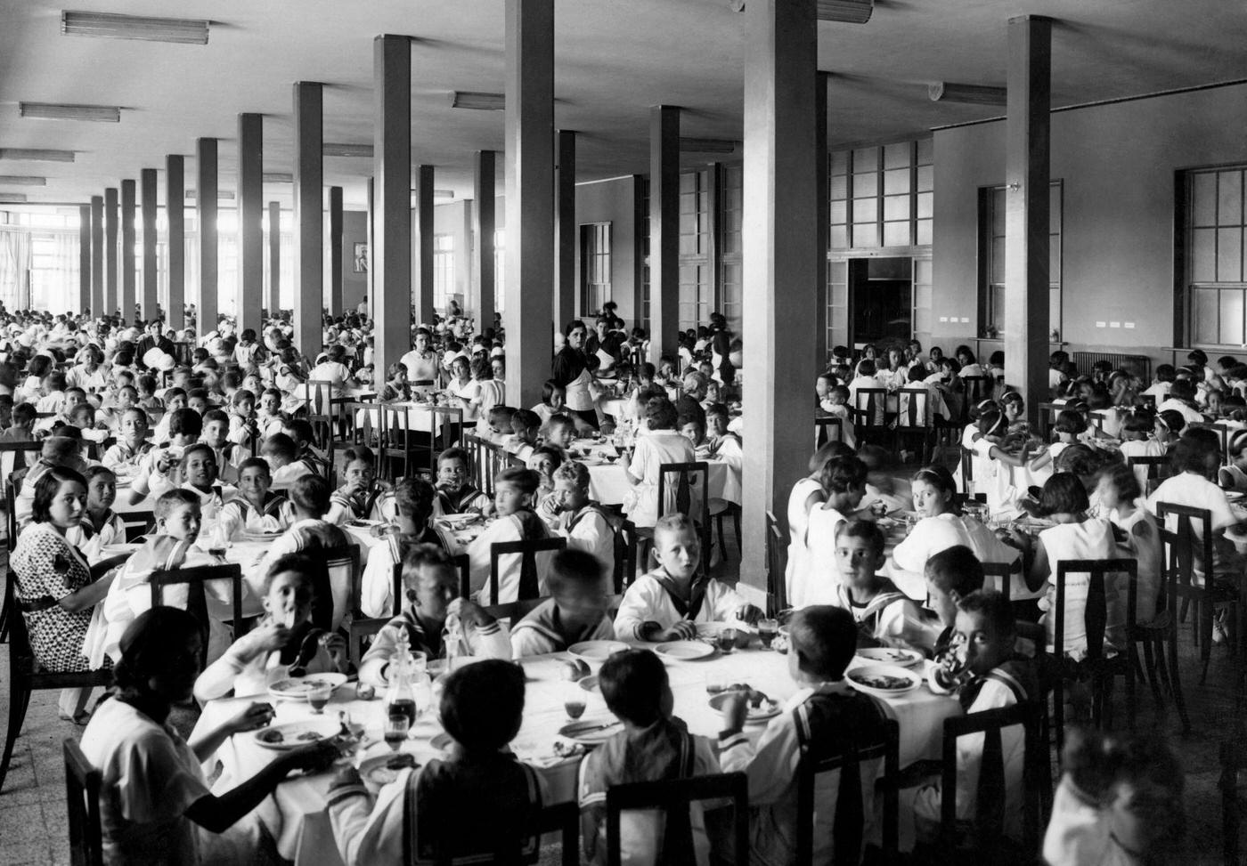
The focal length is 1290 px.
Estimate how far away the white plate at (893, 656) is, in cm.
365.8
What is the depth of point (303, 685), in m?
3.350
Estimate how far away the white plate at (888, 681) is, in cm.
342.6
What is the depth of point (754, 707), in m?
3.205
